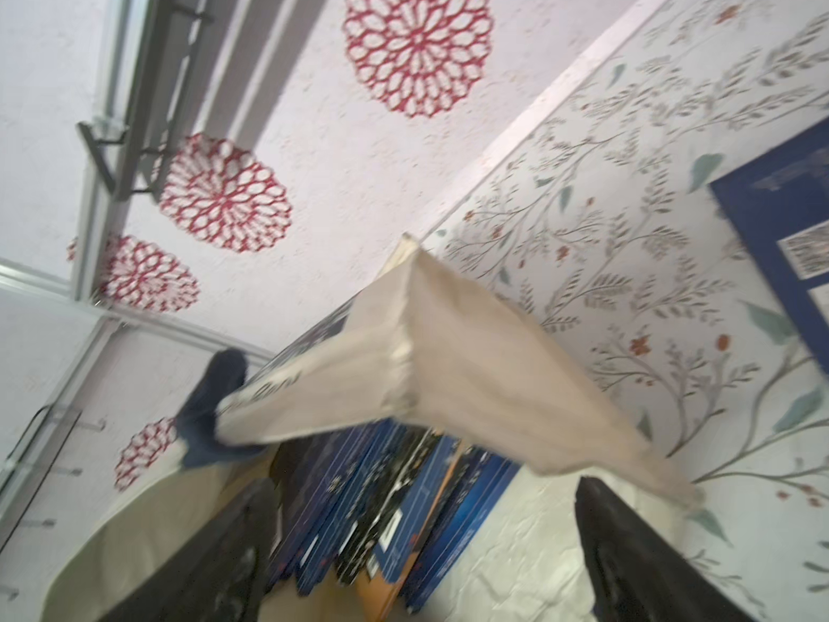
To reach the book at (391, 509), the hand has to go left.
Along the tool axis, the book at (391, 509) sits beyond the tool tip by 4.9 in.
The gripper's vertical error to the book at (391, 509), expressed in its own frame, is 7.3 in down.
